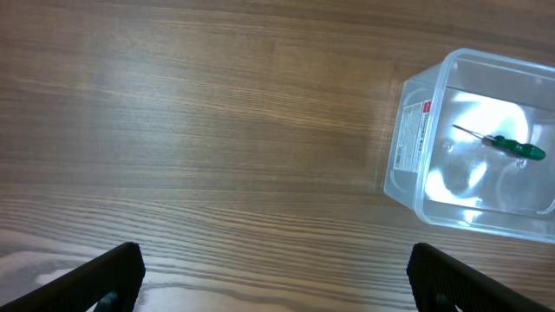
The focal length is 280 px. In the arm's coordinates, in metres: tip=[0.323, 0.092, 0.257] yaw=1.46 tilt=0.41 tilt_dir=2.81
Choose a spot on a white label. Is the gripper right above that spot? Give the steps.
White label: pixel (414, 117)
Spot straight below the gripper: (257, 171)
Gap right in the image: about 0.185 m
Gap up in the image: about 0.068 m
Image right, in the arm's axes = (cos(yaw), sin(yaw)) = (cos(1.46), sin(1.46)) = (0.111, 0.994)
Image up, in the arm's axes = (-sin(yaw), cos(yaw)) = (-0.994, 0.111)
Move = gap right * image right + gap up * image up = 0.185 * (0.111, 0.994) + 0.068 * (-0.994, 0.111) = (-0.047, 0.191) m
Goal = tip + move = (0.323, 0.092) + (-0.047, 0.191) = (0.276, 0.283) m
Length of the move = sqrt((-0.047)^2 + 0.191^2) = 0.197 m
Lined up (within 0.02 m)? 0.197 >= 0.02, so no
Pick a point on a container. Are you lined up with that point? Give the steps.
Container: pixel (474, 189)
Spot straight below the gripper: (257, 171)
Gap right in the image: about 0.313 m
Gap up in the image: about -0.029 m
Image right, in the arm's axes = (cos(yaw), sin(yaw)) = (cos(1.46), sin(1.46)) = (0.111, 0.994)
Image up, in the arm's axes = (-sin(yaw), cos(yaw)) = (-0.994, 0.111)
Move = gap right * image right + gap up * image up = 0.313 * (0.111, 0.994) + (-0.029) * (-0.994, 0.111) = (0.064, 0.308) m
Goal = tip + move = (0.323, 0.092) + (0.064, 0.308) = (0.387, 0.400) m
Length of the move = sqrt(0.064^2 + 0.308^2) = 0.315 m
Lined up (within 0.02 m)? 0.315 >= 0.02, so no
